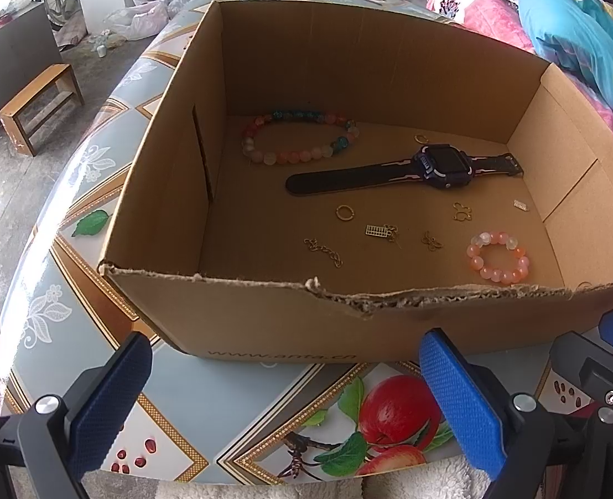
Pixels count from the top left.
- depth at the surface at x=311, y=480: 0.16 metres
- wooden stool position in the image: x=41, y=108
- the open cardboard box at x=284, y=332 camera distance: 0.13 metres
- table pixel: x=62, y=276
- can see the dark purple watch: Y
